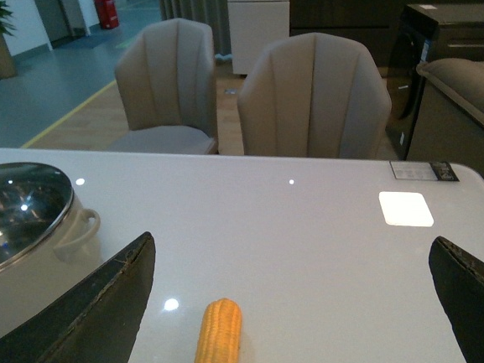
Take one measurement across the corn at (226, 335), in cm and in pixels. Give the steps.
True size ≈ 4.8 cm
Endpoints: (200, 332), (241, 337)
Size in the image = √((241 - 200)² + (337 - 332)²) = 41 px
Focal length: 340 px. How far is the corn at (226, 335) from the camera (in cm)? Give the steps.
Distance from the camera = focal length · true size / size in the image = 340 · 4.8 / 41 = 39.8 cm
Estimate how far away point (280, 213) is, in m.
0.649
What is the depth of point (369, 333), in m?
0.438
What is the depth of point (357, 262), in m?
0.542
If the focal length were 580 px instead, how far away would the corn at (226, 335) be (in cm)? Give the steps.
Distance from the camera = focal length · true size / size in the image = 580 · 4.8 / 41 = 67.9 cm
